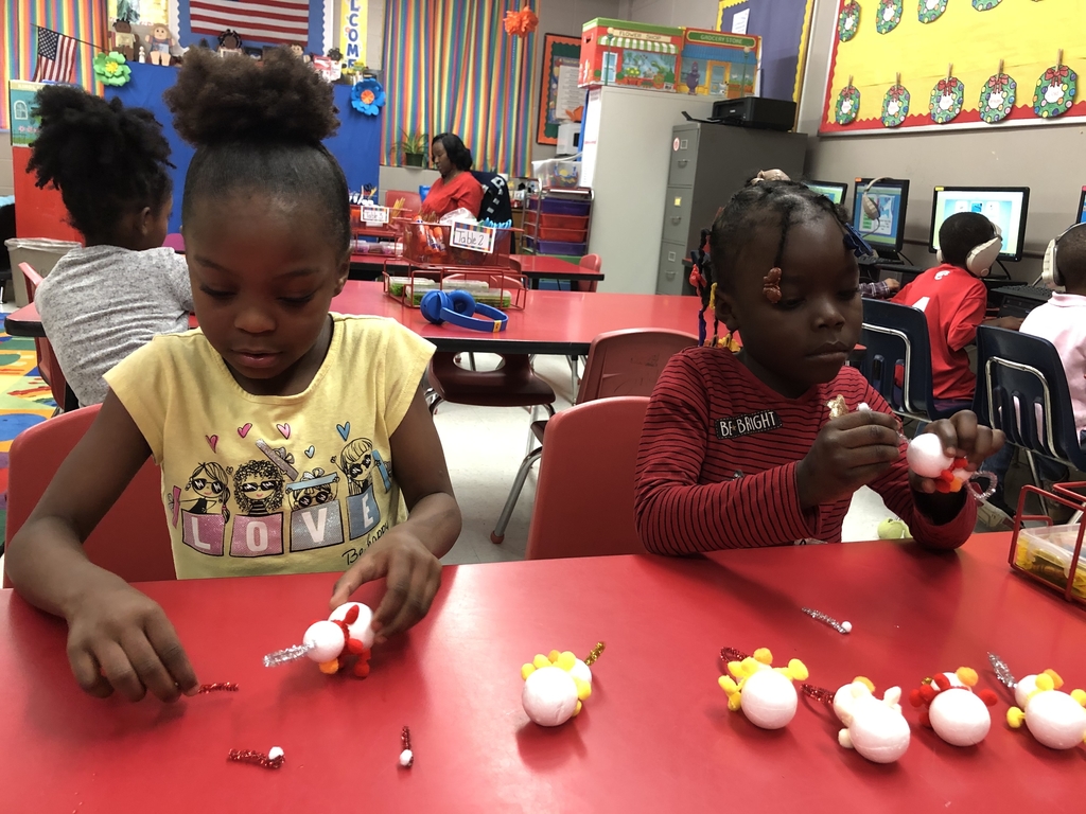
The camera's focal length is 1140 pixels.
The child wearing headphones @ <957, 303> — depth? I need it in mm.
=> about 3462 mm
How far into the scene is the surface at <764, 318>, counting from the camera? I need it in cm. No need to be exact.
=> about 149 cm
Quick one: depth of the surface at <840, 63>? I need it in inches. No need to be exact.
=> about 200 in
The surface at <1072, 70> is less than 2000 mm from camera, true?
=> no
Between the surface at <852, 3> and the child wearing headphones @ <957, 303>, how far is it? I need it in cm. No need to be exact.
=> about 206 cm
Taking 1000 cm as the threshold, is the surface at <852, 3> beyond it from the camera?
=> no
